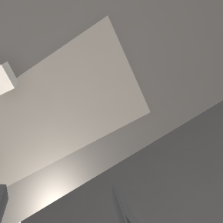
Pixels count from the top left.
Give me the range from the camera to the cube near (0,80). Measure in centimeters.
34.7cm
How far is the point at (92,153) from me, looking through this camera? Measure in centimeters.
51.1cm
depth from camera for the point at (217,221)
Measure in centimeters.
47.9cm
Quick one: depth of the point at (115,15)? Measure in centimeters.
41.4cm
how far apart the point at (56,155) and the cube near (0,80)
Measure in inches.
9.2in
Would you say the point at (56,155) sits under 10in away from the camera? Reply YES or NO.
NO
